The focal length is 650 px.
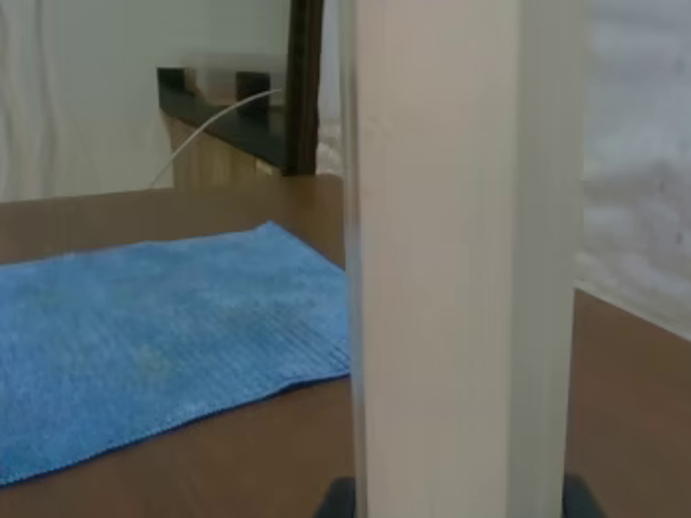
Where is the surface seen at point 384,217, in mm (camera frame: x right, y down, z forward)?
(4, -4, 64)

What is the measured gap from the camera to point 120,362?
1.516ft

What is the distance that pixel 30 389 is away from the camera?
0.429 metres

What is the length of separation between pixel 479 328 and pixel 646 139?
53.9 centimetres

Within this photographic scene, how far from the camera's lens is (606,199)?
570mm

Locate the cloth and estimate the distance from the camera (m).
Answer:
(120, 356), 0.468 m

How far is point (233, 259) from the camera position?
0.643m

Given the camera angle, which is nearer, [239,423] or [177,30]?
[239,423]

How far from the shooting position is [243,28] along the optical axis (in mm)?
1783

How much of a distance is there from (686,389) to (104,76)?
5.133 feet

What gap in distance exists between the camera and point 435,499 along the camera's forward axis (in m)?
0.067

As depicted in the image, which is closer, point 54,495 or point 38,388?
point 54,495

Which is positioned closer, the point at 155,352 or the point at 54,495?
the point at 54,495

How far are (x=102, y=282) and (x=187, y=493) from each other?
11.20 inches

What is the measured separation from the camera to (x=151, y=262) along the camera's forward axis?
2.054ft

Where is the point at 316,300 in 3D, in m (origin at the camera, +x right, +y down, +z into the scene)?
(-0.022, 0.036, 0.560)

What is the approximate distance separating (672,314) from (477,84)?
540mm

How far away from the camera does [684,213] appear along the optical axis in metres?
0.505
